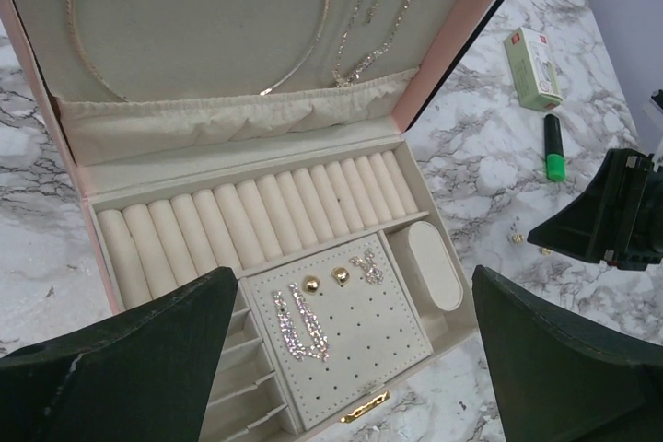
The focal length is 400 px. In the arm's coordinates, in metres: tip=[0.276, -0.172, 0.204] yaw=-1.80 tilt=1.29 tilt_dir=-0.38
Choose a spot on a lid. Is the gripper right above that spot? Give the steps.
Lid: pixel (208, 46)
Where the gripper would land: (274, 317)
Error right in the image ≈ -0.063 m
Error up in the image ≈ 0.113 m
Image right, in the arm's axes = (cos(yaw), sin(yaw)) = (cos(-1.80), sin(-1.80)) = (-0.227, -0.974)
Image up, in the arm's axes = (-sin(yaw), cos(yaw)) = (0.974, -0.227)
Move = error right × image right + error up × image up = -0.063 × (-0.227, -0.974) + 0.113 × (0.974, -0.227) = (0.124, 0.036) m
New position = tip + move = (0.276, -0.172) + (0.124, 0.036) = (0.400, -0.136) m
Length of the move = √(0.124² + 0.036²) = 0.129 m
Lined up (within 0.02 m)? 0.129 ≥ 0.02, so no
